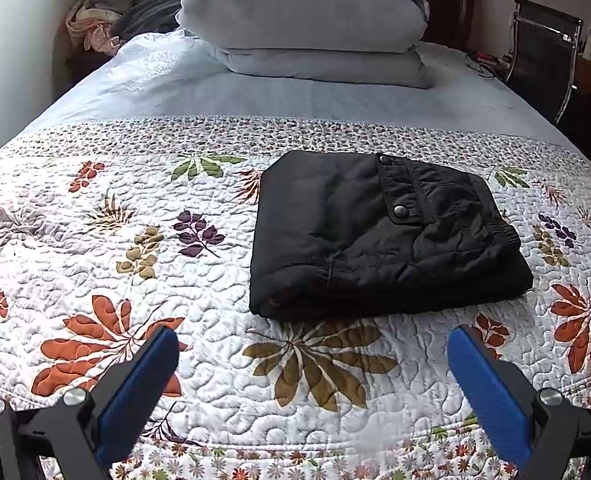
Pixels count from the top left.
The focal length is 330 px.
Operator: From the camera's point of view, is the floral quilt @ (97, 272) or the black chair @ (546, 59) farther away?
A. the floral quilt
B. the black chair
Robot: B
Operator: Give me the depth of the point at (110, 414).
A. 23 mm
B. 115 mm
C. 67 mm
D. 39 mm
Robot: C
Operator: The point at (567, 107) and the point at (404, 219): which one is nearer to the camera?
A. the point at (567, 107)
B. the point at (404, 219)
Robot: B
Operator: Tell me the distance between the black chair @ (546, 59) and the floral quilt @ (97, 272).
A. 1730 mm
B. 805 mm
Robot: A
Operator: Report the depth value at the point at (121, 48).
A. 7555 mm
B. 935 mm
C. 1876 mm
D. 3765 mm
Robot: B
